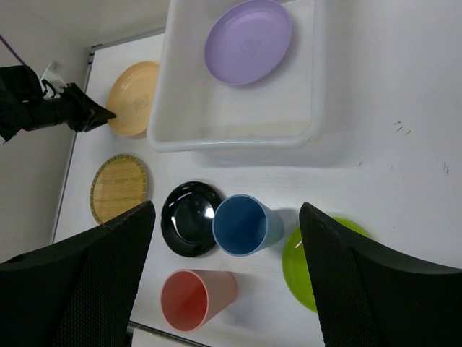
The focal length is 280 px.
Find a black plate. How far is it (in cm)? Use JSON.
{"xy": [191, 205], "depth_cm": 58.0}
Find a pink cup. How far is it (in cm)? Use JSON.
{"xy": [195, 296], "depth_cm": 47.8}
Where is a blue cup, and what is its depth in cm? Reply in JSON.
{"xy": [246, 227], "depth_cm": 48.8}
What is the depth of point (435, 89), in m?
0.447
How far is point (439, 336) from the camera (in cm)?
5.1
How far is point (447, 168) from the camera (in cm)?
41.8
